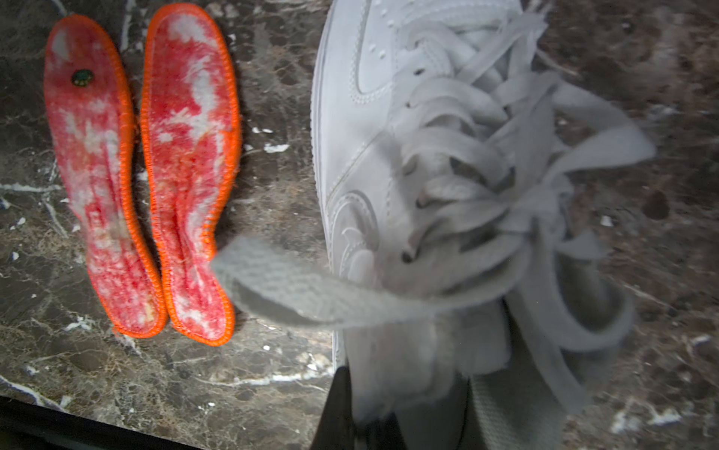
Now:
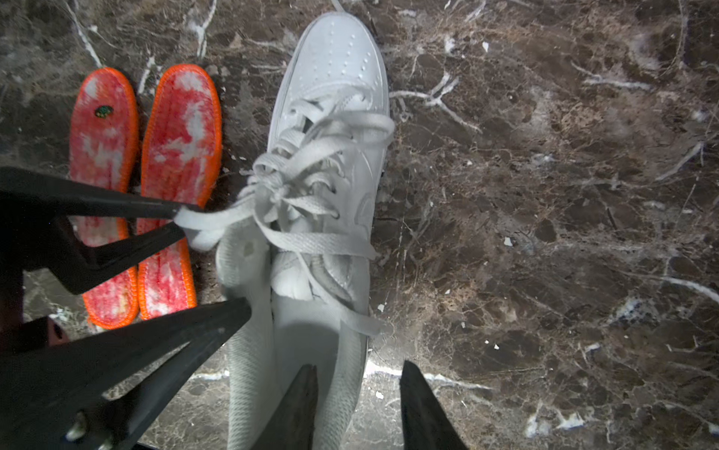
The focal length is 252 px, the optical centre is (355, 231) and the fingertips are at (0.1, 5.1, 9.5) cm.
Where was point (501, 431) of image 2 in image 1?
[584, 427]
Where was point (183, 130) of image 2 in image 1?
[188, 97]
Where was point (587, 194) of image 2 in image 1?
[716, 156]
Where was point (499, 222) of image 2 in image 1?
[597, 197]
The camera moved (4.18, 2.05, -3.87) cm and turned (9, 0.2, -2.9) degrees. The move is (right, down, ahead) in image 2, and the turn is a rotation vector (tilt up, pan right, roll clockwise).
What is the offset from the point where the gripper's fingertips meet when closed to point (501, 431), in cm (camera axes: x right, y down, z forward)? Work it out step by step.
Match in image 1: (584, 427)
Lens distortion: small
With the camera's turn undone = (584, 427) rotated by (-9, -0.2, 2.9) degrees = (606, 513)
Shift in x = 606 - 501 = 105 px
Pixels from centre = 606 - 355 = 251 px
Depth = (focal length · move right - pixels from centre · move ahead) / shift = (252 · 4.18 - 251 · (-3.87)) / 105 = (1053.36 - (-971.37)) / 105 = 2024.73 / 105 = 19.3 cm
Right of the camera ≈ 11.3 cm
Down from the camera ≈ 14.3 cm
Offset = (right, down, depth) - fingertips = (11.3, 14.3, 19.3) - (0.1, 5.1, 9.5) = (11.2, 9.2, 9.8) cm
Between the fingers? no
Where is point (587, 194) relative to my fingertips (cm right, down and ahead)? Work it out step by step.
Match in image 1: (716, 156)
Lens distortion: small
With the camera's turn undone = (716, 156) rotated by (-9, -0.2, 2.9) degrees = (706, 215)
Shift in x = 706 - 587 = 119 px
Pixels from centre = 706 - 355 = 351 px
Depth = (focal length · move right - pixels from centre · move ahead) / shift = (252 · 4.18 - 351 · (-3.87)) / 119 = (1053.36 - (-1358.37)) / 119 = 2411.73 / 119 = 20.3 cm
Right of the camera ≈ 18.7 cm
Down from the camera ≈ -2.8 cm
Offset = (right, down, depth) - fingertips = (18.7, -2.8, 20.3) - (0.1, 5.1, 9.5) = (18.6, -7.9, 10.8) cm
Between the fingers? no
